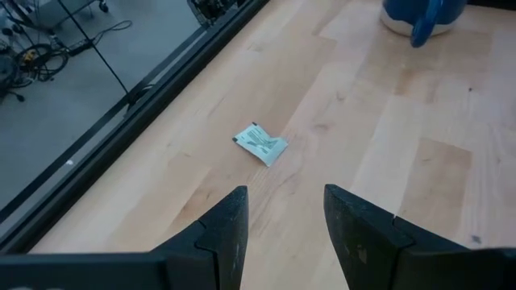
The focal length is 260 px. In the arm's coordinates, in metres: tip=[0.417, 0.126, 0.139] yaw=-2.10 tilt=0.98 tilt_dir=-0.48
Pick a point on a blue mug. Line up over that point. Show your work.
Blue mug: at (420, 18)
Spot straight below the gripper: (285, 267)
Gap right in the image ≈ 0.180 m
Gap up in the image ≈ 0.263 m
Image right, in the arm's axes = (cos(yaw), sin(yaw)) = (cos(-2.10), sin(-2.10)) = (-0.505, -0.863)
Image up, in the arm's axes = (-sin(yaw), cos(yaw)) = (0.863, -0.505)
Move = gap right × image right + gap up × image up = 0.180 × (-0.505, -0.863) + 0.263 × (0.863, -0.505) = (0.136, -0.288) m
New position = tip + move = (0.417, 0.126) + (0.136, -0.288) = (0.553, -0.162) m
Distance to move = √(0.136² + (-0.288)²) = 0.318 m
Lined up to begin with (within 0.02 m)? 0.318 ≥ 0.02, so no
